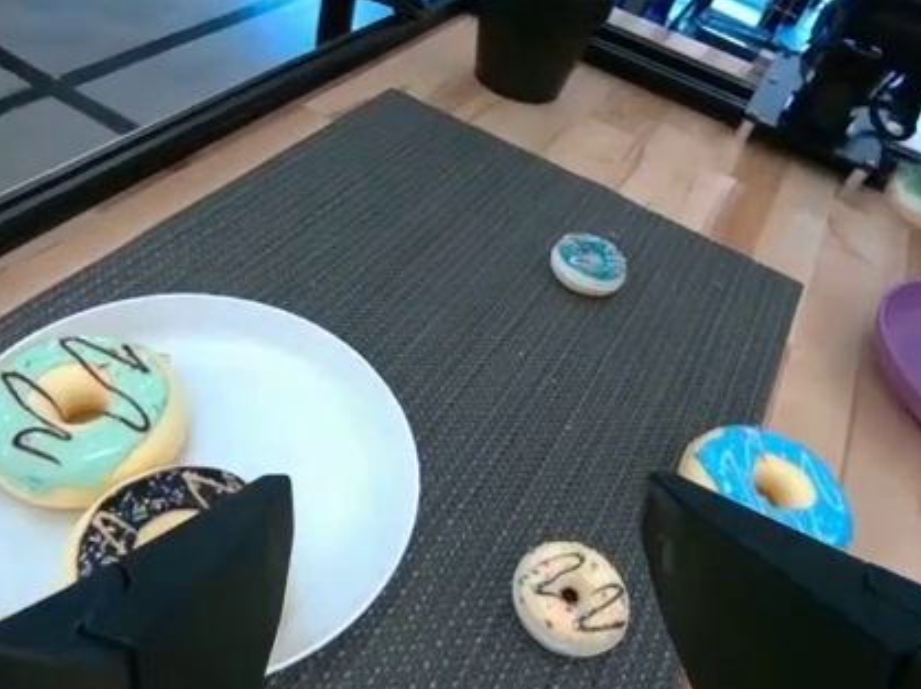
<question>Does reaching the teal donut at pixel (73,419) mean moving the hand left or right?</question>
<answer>left</answer>
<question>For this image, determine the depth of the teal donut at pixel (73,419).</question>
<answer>~0.28 metres</answer>
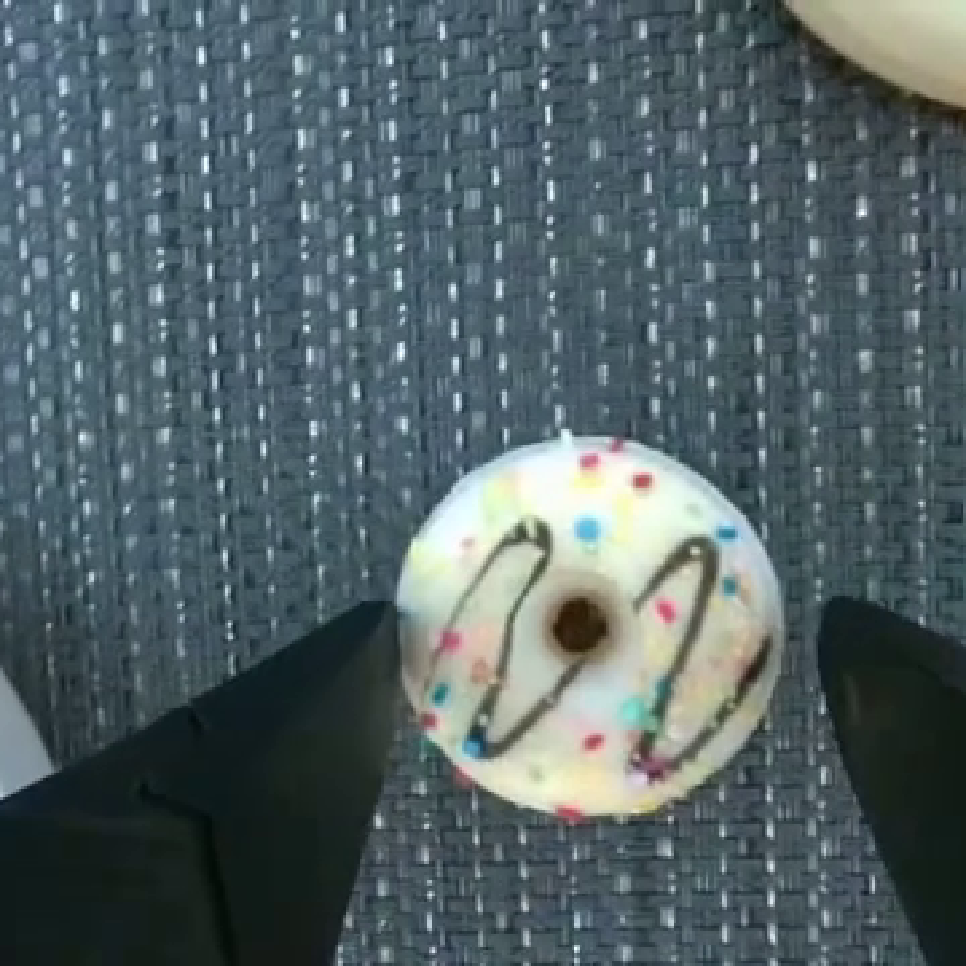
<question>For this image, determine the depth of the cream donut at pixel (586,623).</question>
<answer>~0.10 metres</answer>
